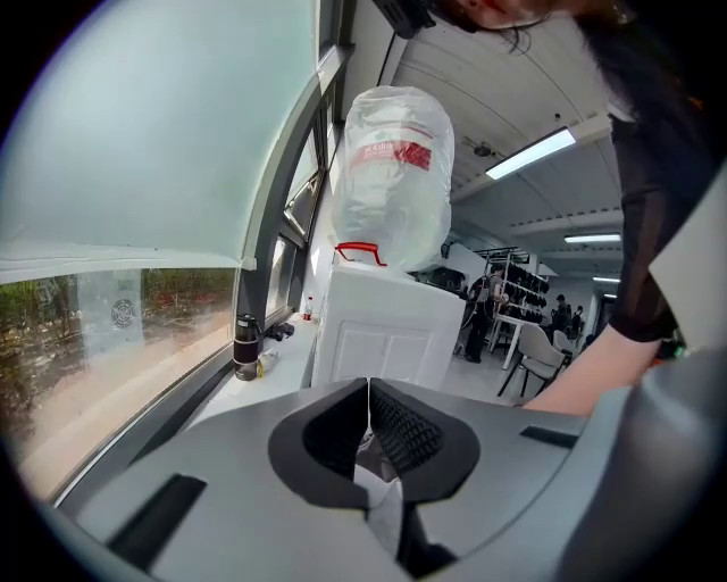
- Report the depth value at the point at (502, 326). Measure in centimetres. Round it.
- around 276 centimetres
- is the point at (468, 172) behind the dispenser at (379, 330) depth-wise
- yes
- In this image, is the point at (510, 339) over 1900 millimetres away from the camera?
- yes
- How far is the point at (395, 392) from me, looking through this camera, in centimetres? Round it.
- around 7 centimetres
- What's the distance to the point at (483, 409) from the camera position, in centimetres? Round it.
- around 5 centimetres
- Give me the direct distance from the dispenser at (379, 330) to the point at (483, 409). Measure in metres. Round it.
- around 0.23 metres
